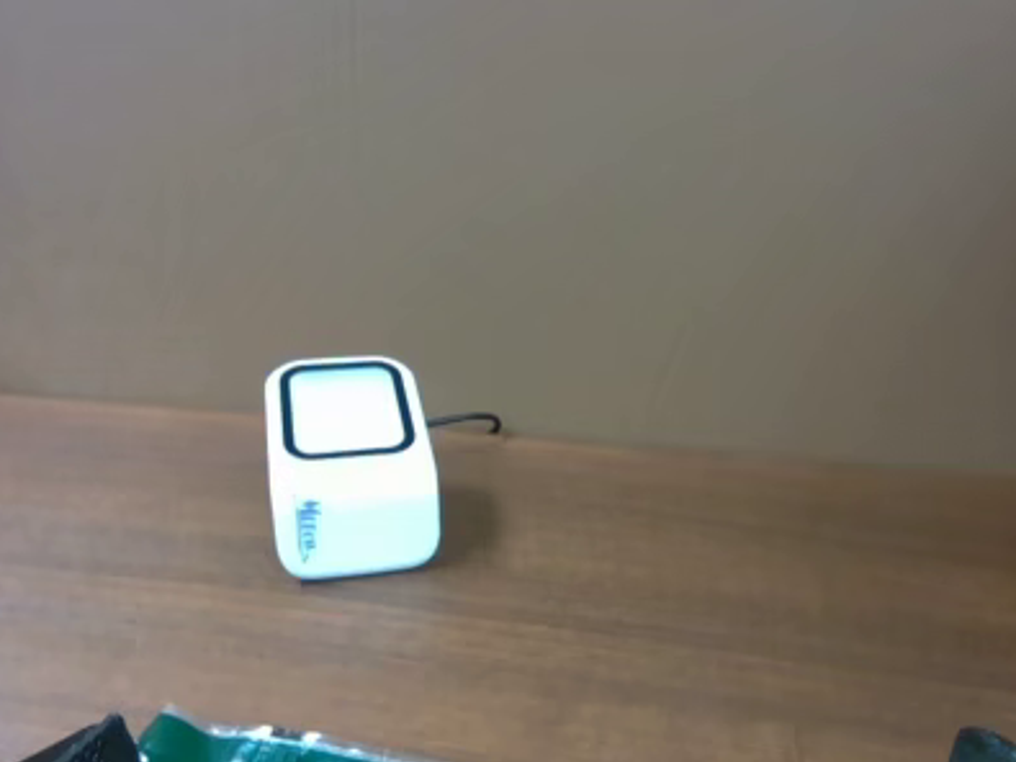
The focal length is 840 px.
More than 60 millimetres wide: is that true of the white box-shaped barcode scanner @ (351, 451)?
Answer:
Yes.
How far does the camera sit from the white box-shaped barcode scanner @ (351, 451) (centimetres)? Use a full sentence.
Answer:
The white box-shaped barcode scanner @ (351, 451) lies at roughly 45.4 centimetres from the camera.
